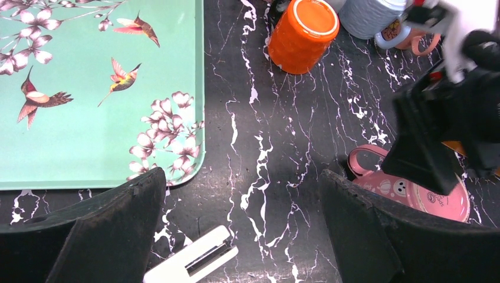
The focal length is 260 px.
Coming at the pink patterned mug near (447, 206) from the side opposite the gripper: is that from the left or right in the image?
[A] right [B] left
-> A
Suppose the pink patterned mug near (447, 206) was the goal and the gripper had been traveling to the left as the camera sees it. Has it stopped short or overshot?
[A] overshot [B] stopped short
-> A
